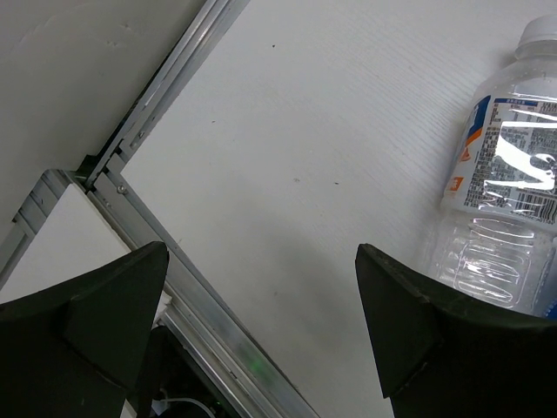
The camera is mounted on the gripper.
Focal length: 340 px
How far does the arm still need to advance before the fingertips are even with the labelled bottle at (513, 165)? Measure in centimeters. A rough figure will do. Approximately 6 centimeters
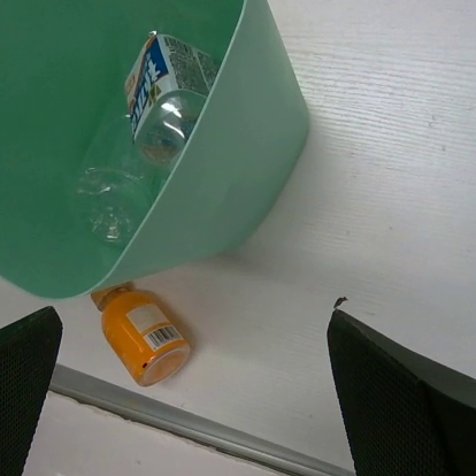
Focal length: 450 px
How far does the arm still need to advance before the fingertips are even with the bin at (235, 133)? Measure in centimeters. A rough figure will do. Approximately 12 centimeters
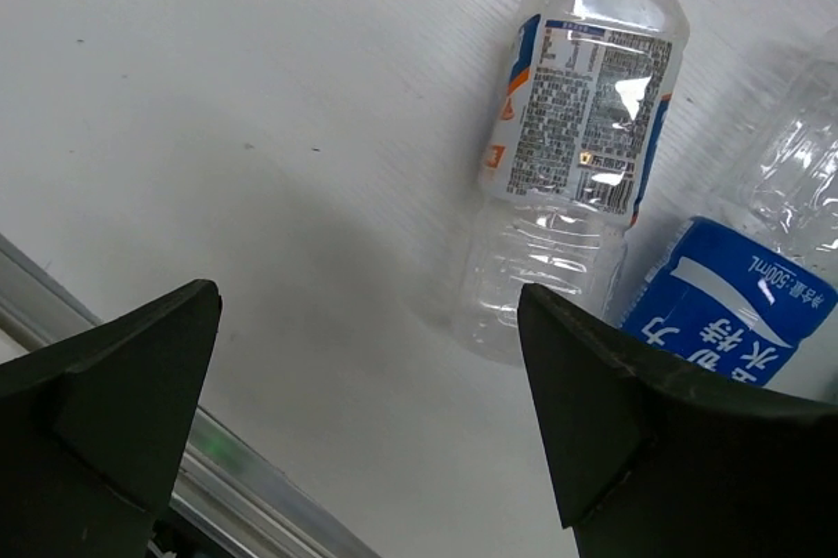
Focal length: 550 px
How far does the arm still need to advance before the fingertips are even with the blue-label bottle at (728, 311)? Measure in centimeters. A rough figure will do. Approximately 3 centimeters
